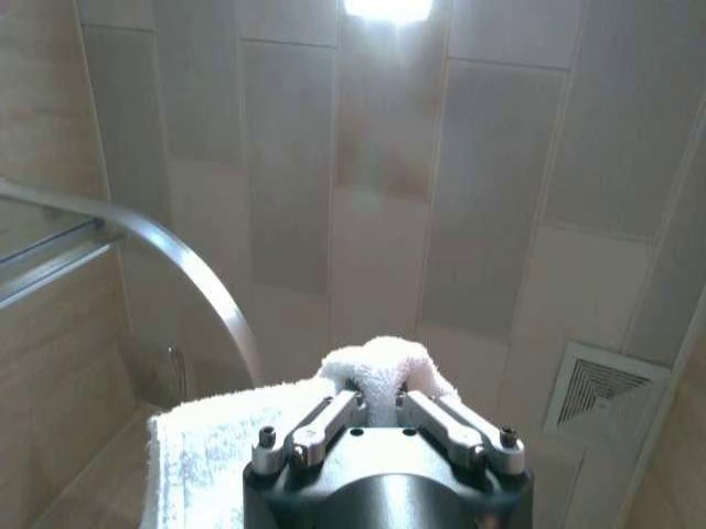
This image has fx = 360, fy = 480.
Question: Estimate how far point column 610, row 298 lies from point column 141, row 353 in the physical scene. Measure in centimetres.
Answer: They're about 143.1 centimetres apart.

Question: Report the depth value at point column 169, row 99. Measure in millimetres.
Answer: Roughly 1212 millimetres.

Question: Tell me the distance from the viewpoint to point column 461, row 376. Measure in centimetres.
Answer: It's 120.6 centimetres away.

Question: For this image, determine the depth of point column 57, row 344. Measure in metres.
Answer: It's roughly 1.233 metres from the lens.

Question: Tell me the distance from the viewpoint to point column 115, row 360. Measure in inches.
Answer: Close to 57.0 inches.

